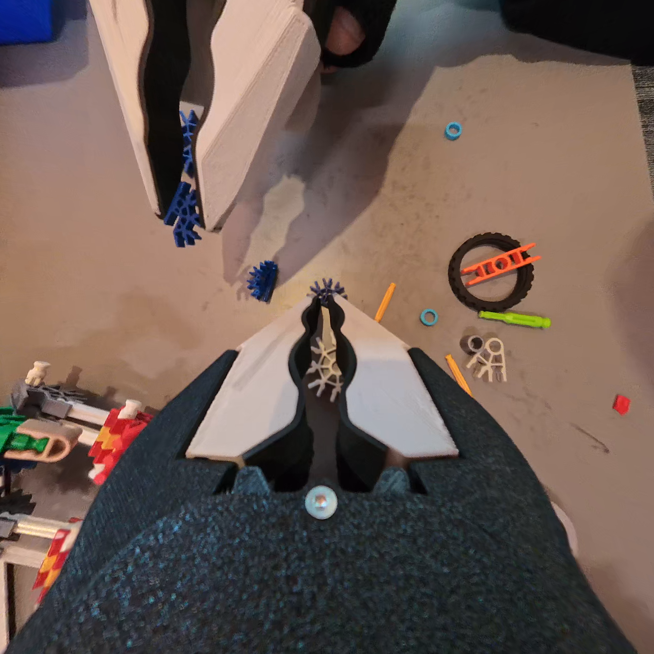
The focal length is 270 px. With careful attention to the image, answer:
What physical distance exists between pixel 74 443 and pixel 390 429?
0.347 feet

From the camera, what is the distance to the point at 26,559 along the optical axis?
11.9 cm

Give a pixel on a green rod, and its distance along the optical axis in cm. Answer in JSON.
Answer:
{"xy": [513, 318], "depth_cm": 15.1}

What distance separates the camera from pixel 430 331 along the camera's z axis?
156 mm

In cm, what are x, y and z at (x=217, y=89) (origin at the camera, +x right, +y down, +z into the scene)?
(-3.0, -6.5, 7.5)

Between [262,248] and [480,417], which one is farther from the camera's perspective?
[262,248]

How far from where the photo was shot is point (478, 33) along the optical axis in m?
0.171

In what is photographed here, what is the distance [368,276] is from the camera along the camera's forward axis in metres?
0.159

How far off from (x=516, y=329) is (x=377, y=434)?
132mm

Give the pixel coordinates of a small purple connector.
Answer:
[327, 290]

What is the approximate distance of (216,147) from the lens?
0.266ft

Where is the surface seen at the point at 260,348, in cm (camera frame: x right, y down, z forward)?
(-2.3, 0.7, 9.6)

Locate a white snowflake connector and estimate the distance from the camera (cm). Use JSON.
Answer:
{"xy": [324, 368], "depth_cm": 15.3}

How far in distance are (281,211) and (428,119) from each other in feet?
0.347

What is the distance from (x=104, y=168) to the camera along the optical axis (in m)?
0.164

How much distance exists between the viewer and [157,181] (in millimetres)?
93

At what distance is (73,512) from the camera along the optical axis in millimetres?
147

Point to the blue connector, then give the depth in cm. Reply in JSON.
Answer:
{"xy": [184, 214], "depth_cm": 9.9}

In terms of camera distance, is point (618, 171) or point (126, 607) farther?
point (618, 171)

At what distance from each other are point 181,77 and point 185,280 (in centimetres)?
9.3

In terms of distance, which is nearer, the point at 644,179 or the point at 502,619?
the point at 502,619
